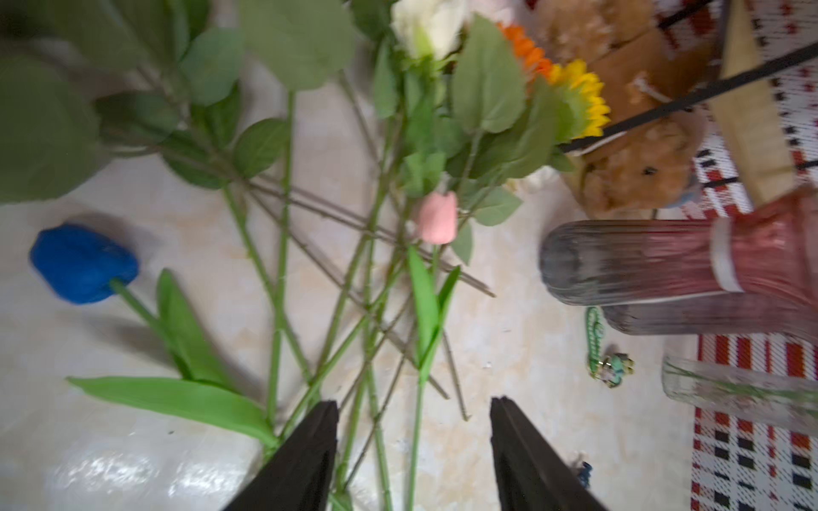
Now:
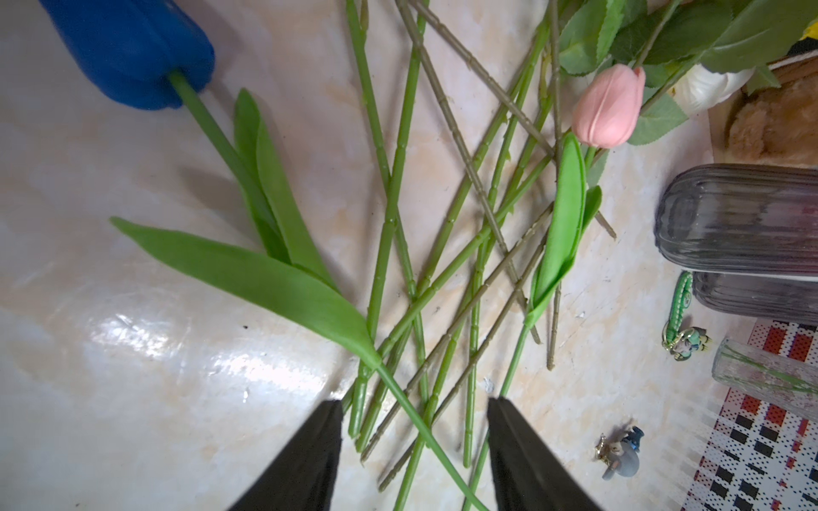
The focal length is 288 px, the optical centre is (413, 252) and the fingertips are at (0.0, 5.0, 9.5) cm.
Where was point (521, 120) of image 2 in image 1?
[380, 237]
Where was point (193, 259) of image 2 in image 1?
[125, 392]
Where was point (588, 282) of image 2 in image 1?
[485, 336]
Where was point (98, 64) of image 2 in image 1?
[63, 291]
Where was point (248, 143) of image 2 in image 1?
[164, 303]
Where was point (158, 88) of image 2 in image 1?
[101, 291]
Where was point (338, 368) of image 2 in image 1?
[256, 454]
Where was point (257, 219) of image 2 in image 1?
[172, 353]
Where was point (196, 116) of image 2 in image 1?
[123, 300]
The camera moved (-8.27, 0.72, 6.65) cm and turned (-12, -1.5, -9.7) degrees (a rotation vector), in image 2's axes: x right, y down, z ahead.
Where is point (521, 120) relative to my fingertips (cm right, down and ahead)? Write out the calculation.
Same point in image 1: (380, 237)
Lens distortion: small
With the camera's turn undone = (380, 237) rotated by (12, 1.5, 9.7) degrees = (395, 170)
Shift in x = 395 - 521 = -126 px
Pixels from centre = 395 - 413 = -18 px
Depth = (focal length · move right - pixels from centre · move ahead) / shift = (288 · (-8.27) - (-18) · 6.65) / (-126) = (-2381.76 - (-119.7)) / (-126) = -2262.06 / (-126) = 18.0 cm
Right of the camera ≈ 6.7 cm
Down from the camera ≈ -7.7 cm
From the fingertips = (right, down, depth) - fingertips = (6.7, -7.7, 18.0) - (0.0, 5.0, 9.5) = (6.7, -12.7, 8.5) cm
Between the fingers? no
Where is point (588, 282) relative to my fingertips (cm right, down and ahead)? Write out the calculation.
Same point in image 1: (485, 336)
Lens distortion: small
With the camera's turn undone = (485, 336) rotated by (12, 1.5, 9.7) degrees = (480, 285)
Shift in x = 480 - 588 = -108 px
Pixels from centre = 480 - 413 = 67 px
Depth = (focal length · move right - pixels from centre · move ahead) / shift = (288 · (-8.27) - 67 · 6.65) / (-108) = (-2381.76 - 445.55) / (-108) = -2827.31 / (-108) = 26.2 cm
Right of the camera = (x - centre x) · depth / focal length = (588 - 413) · 26.2 / 288 = 15.9 cm
Down from the camera = (y - centre y) · depth / focal length = (282 - 252) · 26.2 / 288 = 2.7 cm
From the fingertips = (right, down, depth) - fingertips = (15.9, 2.7, 26.2) - (0.0, 5.0, 9.5) = (15.9, -2.3, 16.7) cm
Between the fingers? no
